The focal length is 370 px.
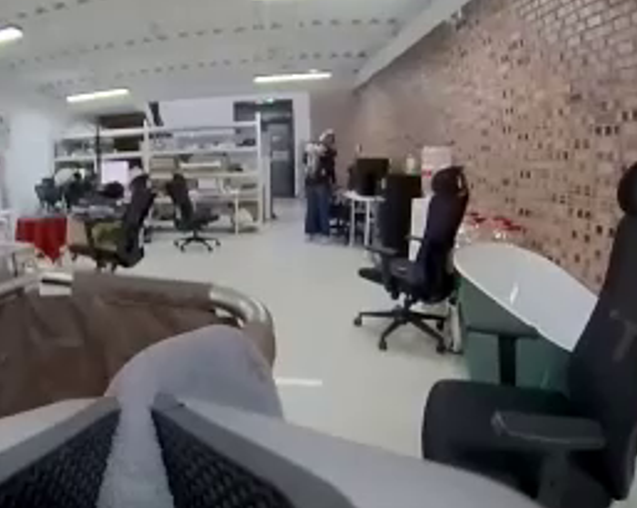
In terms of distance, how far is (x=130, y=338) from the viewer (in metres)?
0.378

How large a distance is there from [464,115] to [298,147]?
271.4cm

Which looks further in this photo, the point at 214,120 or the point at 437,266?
the point at 214,120

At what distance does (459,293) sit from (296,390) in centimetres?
104.6

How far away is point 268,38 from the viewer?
14.412ft

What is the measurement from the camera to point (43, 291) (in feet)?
1.225

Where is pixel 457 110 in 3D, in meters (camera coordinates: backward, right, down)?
(-3.572, 1.352, -1.259)

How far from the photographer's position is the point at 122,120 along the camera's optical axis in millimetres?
4807

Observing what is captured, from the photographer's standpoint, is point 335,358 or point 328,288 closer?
point 335,358

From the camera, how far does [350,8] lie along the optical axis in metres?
3.893

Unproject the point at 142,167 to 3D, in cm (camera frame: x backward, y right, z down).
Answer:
(-485.9, -244.2, -124.3)

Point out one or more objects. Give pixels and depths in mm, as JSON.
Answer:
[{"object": "grey cloth", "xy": [140, 454], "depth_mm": 95}]

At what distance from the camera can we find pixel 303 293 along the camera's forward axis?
359.5cm

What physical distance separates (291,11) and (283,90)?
1534 mm

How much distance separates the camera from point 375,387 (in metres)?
2.292

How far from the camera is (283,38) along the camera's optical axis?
4.447 m

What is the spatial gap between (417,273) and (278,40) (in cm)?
357.8

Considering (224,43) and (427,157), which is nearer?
(427,157)
